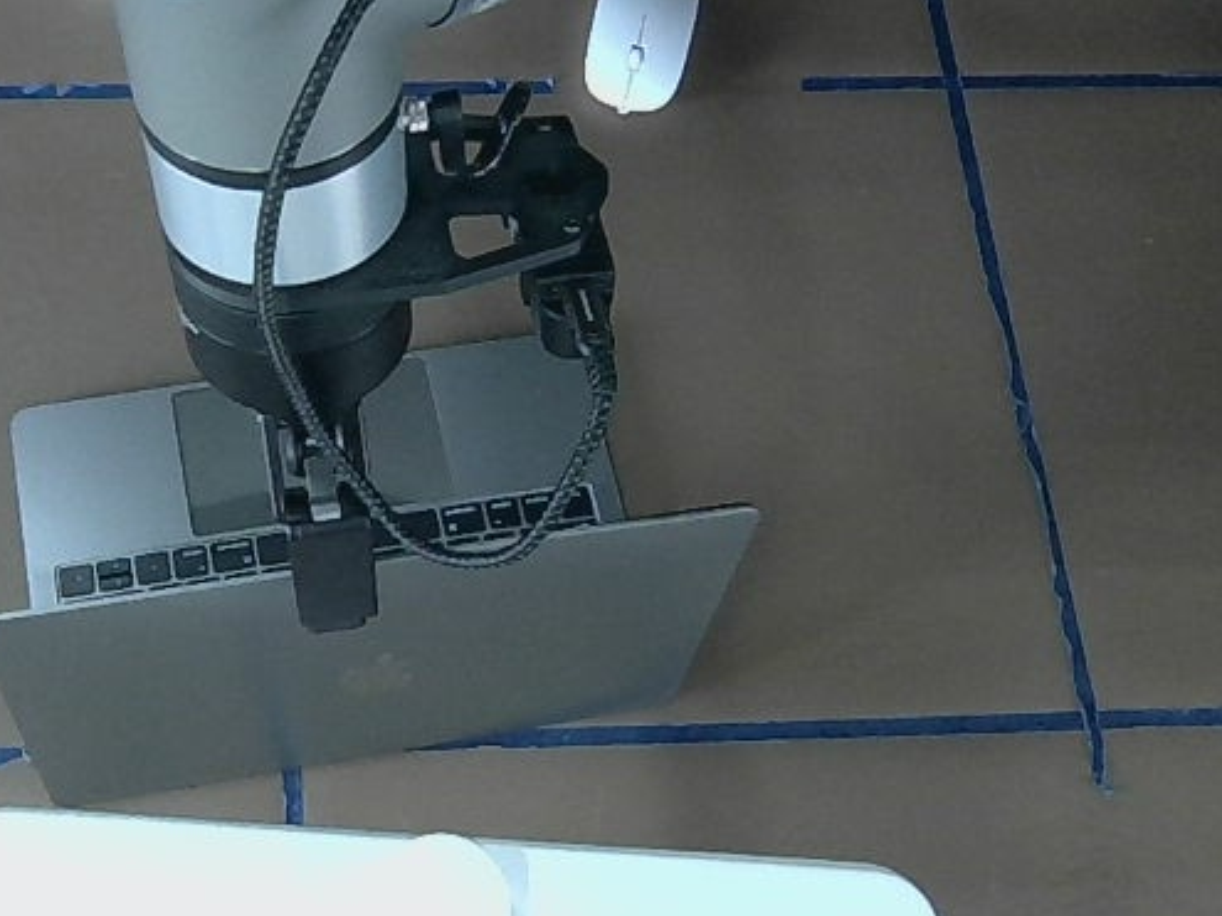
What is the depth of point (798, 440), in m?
0.92
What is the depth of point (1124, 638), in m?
0.88
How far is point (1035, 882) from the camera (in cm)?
82.2
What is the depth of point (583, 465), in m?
0.89
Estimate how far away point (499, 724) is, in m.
0.84
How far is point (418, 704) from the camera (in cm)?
84.1
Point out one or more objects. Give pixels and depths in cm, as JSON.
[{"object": "white computer mouse", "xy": [645, 8], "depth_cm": 100.7}]
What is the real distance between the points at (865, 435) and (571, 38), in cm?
30.0
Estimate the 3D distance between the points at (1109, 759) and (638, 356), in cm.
31.6
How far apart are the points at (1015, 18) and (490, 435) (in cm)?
45.2
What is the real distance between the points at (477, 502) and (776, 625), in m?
0.17
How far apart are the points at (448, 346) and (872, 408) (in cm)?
23.3
